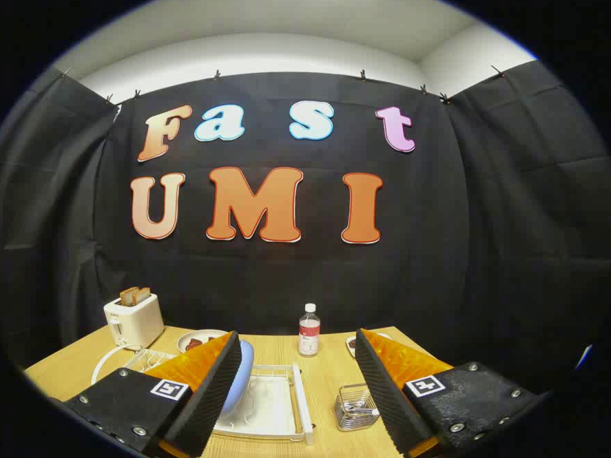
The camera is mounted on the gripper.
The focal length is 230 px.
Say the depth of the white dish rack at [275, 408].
Approx. 302 millimetres
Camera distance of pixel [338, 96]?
Approx. 825 millimetres
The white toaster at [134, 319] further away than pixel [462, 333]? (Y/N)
N
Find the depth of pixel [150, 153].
Approx. 758 millimetres
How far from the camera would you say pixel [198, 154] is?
Approx. 775 millimetres
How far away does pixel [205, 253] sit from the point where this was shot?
Approx. 767 millimetres
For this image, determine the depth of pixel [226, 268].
Approx. 770 millimetres
